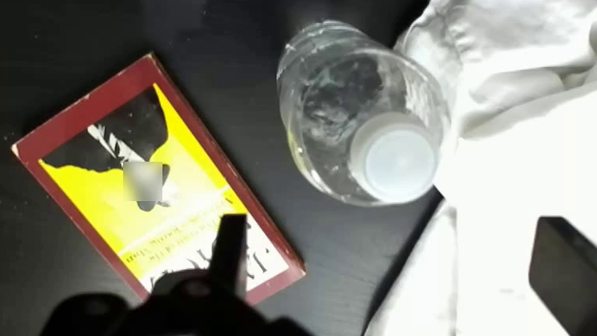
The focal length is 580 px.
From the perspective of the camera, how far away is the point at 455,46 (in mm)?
327

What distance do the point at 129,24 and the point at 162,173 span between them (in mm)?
92

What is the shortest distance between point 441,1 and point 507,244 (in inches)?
6.02

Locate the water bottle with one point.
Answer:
(349,101)

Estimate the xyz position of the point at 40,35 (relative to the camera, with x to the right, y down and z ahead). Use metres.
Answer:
(-0.153, -0.078, 0.339)

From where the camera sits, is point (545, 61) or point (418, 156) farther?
point (545, 61)

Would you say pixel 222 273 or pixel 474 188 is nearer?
pixel 222 273

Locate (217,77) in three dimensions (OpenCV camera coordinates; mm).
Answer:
(-50, -56, 355)

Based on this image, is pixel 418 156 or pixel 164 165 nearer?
pixel 418 156

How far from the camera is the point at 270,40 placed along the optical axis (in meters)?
0.349

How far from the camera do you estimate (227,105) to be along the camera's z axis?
0.361 m

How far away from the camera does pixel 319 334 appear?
426 mm

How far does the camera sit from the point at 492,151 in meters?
0.325

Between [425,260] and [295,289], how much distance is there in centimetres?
9.3

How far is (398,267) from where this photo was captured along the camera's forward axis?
411mm

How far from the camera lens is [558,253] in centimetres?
14.6

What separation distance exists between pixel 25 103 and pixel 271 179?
0.527 ft

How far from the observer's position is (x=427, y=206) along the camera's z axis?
0.395 meters
